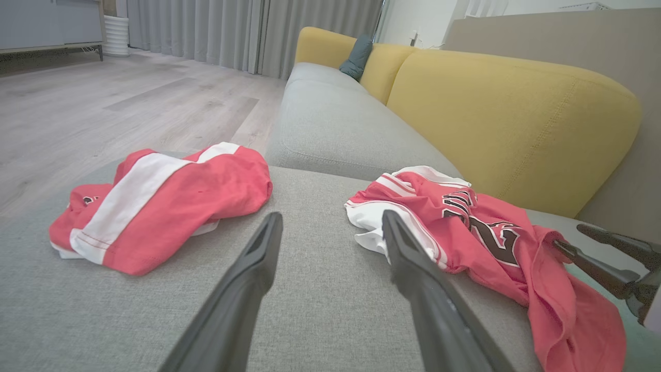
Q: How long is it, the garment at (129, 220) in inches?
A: 9.4 inches
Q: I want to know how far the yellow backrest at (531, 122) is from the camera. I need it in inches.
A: 23.5 inches
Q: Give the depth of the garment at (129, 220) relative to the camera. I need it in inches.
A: 8.6 inches
